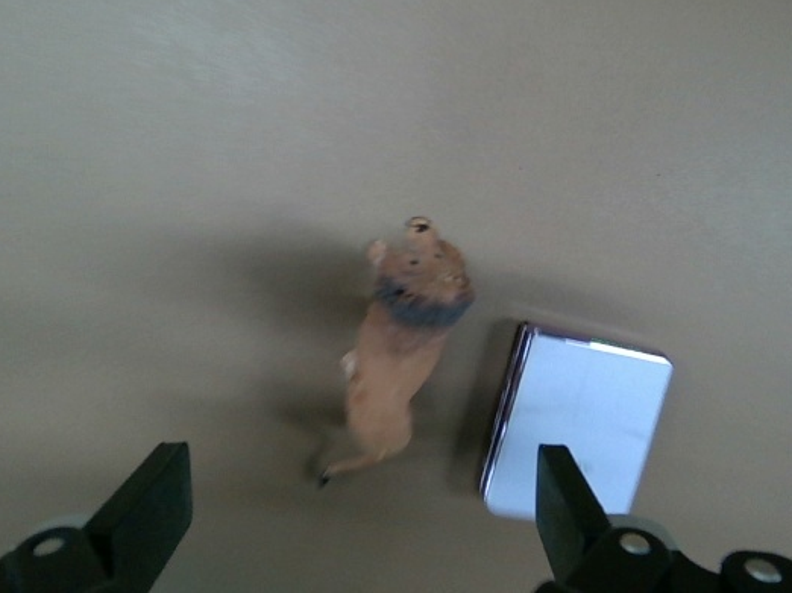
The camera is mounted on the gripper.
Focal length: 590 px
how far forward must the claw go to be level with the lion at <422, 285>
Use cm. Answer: 3 centimeters
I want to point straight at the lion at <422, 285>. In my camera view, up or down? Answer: Up
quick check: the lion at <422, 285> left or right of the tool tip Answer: Right
